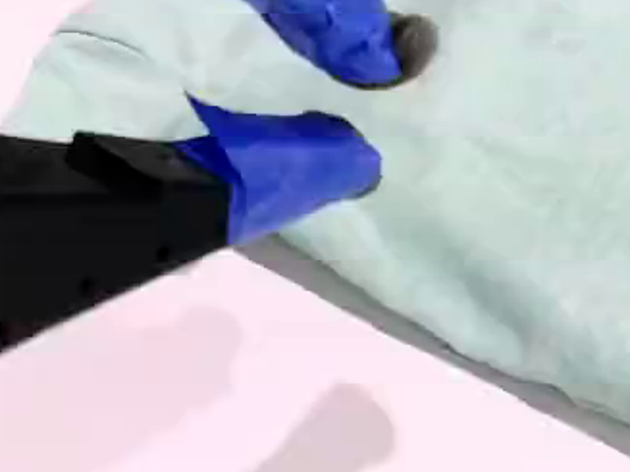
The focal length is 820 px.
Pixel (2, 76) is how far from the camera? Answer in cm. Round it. 26
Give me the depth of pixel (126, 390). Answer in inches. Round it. 6
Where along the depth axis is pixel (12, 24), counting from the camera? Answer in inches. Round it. 11
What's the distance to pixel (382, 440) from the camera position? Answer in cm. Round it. 14
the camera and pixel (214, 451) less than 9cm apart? no
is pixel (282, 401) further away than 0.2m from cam no
